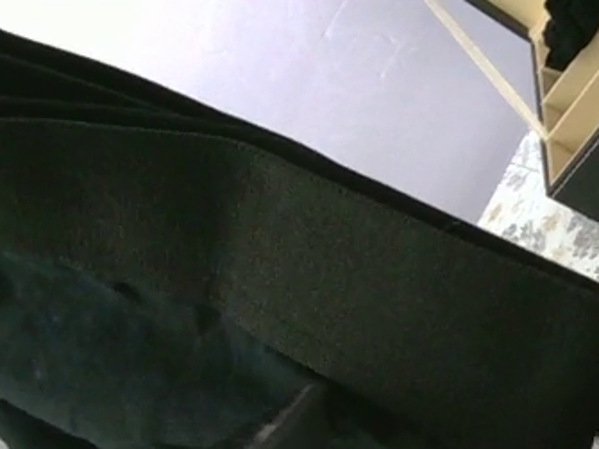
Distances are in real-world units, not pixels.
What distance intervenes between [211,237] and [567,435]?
74mm

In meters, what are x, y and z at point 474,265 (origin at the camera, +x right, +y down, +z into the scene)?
(0.030, 0.007, 0.129)

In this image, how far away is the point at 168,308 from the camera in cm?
16.4

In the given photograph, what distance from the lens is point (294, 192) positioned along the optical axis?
141 mm

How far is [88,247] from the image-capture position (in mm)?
152

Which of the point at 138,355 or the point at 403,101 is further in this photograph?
the point at 403,101

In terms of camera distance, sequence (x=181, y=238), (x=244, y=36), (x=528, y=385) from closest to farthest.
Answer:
(x=528, y=385) < (x=181, y=238) < (x=244, y=36)

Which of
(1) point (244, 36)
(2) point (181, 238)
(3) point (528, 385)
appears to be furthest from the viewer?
(1) point (244, 36)

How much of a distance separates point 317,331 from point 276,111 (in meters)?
0.654

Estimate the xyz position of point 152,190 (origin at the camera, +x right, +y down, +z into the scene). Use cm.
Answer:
(-2.5, -0.6, 14.7)

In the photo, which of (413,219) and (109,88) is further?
(109,88)

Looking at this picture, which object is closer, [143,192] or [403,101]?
[143,192]

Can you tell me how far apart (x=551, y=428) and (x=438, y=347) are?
0.025m

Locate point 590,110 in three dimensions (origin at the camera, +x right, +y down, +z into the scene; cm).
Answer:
(20.4, -8.2, 52.6)

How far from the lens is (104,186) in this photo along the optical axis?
14.8cm

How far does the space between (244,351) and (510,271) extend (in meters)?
0.059

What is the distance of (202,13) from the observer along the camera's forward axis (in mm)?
765

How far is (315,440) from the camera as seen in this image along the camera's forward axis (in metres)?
0.136

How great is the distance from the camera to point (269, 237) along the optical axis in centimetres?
14.4

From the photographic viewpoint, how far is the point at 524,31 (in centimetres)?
70.0

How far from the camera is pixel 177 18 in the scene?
0.767 metres

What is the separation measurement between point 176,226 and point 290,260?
0.022 m

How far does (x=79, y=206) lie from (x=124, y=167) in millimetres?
11
